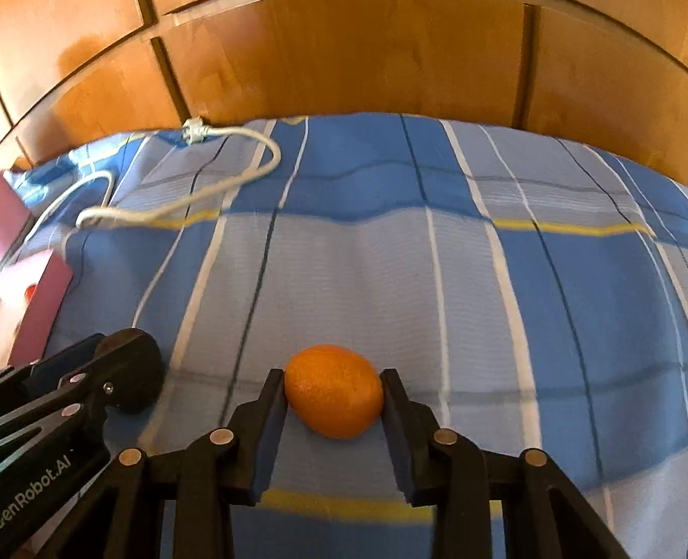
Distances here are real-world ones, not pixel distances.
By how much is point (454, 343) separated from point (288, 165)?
0.178m

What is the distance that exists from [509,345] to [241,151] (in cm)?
24.6

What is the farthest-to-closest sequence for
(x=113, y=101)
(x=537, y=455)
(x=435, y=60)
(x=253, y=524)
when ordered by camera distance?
1. (x=113, y=101)
2. (x=435, y=60)
3. (x=253, y=524)
4. (x=537, y=455)

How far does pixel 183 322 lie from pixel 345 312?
8.9 cm

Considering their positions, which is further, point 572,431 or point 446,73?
point 446,73

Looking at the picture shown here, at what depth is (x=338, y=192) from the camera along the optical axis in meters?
0.200

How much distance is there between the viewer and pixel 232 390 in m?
0.127

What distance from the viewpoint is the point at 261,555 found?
0.263 ft

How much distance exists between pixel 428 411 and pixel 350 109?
0.982 ft

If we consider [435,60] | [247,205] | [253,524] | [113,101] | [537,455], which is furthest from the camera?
[113,101]

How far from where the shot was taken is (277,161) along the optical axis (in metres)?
0.233

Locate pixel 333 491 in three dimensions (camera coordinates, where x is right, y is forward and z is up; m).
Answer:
(-0.003, 0.097, -0.079)

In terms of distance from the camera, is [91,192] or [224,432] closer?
[224,432]

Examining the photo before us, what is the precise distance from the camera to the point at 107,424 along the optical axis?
0.115 m

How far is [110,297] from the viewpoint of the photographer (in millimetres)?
167

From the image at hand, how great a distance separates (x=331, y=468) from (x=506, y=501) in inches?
2.64

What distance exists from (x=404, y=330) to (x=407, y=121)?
0.204 metres

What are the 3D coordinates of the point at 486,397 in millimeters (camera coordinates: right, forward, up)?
(60, 114, -48)

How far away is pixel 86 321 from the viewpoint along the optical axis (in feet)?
0.513

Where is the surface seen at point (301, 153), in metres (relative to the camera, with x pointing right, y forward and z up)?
(-0.034, 0.240, 0.104)

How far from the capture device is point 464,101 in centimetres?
26.9

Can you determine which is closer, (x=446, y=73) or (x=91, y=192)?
(x=446, y=73)

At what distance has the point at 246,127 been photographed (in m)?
0.274
